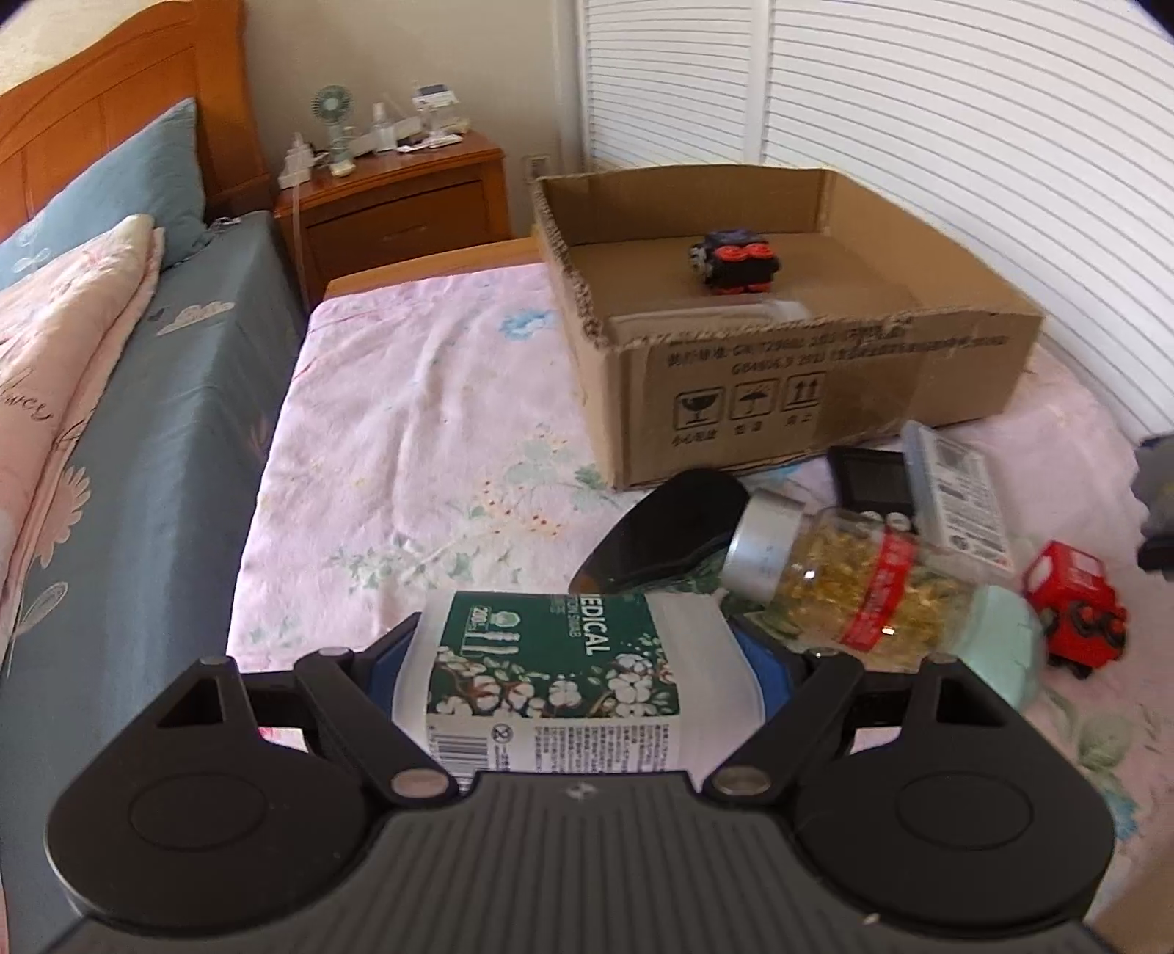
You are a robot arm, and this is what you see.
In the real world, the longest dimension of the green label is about 2 inches.
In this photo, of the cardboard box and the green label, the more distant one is the cardboard box.
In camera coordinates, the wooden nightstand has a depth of 37 inches.
